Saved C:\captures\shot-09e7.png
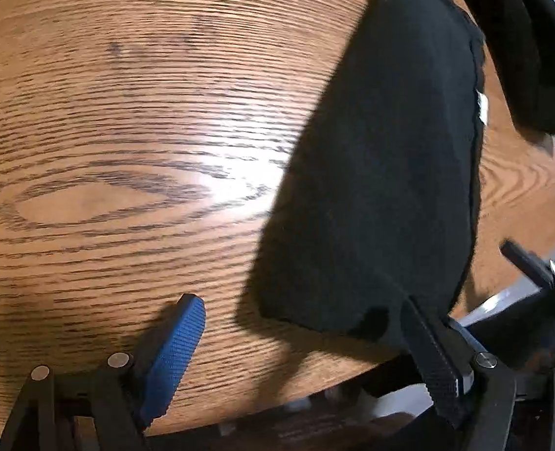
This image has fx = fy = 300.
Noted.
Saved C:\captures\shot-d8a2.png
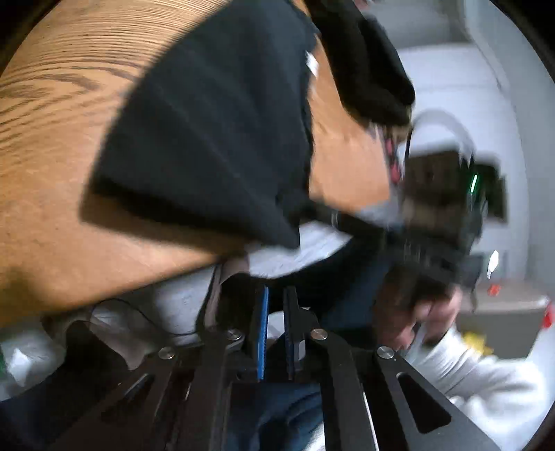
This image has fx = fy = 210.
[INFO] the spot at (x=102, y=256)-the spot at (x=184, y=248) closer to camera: spot at (x=102, y=256)
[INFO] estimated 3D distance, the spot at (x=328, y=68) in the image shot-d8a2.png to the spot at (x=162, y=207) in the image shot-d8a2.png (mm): 424
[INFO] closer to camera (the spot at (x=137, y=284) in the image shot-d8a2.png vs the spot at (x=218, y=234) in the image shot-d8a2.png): spot at (x=137, y=284) in the image shot-d8a2.png
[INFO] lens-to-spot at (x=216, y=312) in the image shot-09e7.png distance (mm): 164
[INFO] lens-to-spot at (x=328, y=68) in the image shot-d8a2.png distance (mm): 333
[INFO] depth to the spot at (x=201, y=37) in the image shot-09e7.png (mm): 171
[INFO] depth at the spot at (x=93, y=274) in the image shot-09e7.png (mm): 139
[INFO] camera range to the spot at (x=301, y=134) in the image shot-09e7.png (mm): 194
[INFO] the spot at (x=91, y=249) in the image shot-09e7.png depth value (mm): 139
